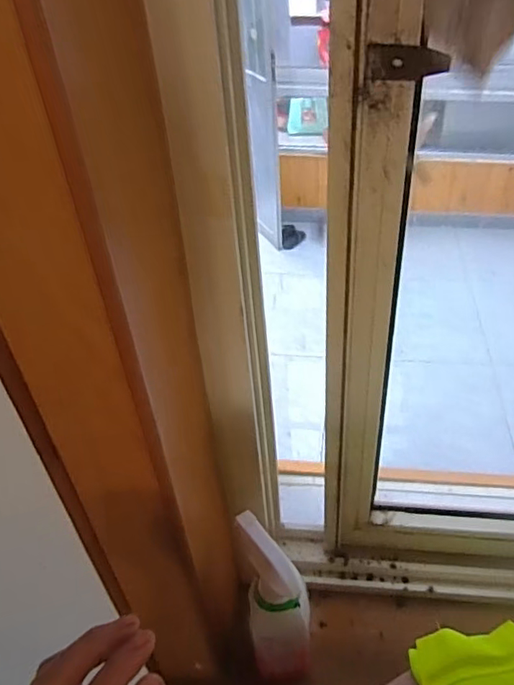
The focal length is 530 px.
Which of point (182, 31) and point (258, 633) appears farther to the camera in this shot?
point (258, 633)

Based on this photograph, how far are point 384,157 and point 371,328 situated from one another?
15.1 cm

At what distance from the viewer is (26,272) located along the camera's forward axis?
0.960ft

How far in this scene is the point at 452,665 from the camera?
0.297m

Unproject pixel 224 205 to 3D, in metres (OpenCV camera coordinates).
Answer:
(-0.020, -0.089, 0.373)

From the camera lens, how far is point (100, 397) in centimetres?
33.6

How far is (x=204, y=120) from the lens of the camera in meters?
0.346

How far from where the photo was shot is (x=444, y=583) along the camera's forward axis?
63.4 cm

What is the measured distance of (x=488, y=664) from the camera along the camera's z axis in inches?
11.26

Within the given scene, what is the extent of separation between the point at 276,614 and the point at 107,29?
47.9 centimetres

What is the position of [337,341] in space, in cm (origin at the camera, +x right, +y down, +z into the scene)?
(7.6, 0.1, 49.2)

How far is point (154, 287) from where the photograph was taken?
346 millimetres

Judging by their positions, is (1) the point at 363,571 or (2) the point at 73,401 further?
(1) the point at 363,571

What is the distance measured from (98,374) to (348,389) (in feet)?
0.896

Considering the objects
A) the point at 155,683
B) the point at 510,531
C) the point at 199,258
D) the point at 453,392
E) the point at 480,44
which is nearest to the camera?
the point at 155,683

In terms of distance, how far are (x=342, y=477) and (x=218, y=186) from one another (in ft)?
1.221

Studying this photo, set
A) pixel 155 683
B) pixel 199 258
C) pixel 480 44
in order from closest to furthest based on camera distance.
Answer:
pixel 155 683 < pixel 480 44 < pixel 199 258

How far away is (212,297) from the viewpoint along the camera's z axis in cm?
41.6

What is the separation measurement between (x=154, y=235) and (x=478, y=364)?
262.0cm

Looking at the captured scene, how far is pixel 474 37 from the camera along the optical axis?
314mm

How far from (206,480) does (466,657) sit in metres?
0.268

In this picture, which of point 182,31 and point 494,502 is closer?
point 182,31

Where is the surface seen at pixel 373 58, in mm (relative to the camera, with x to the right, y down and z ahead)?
(77, -181, 359)
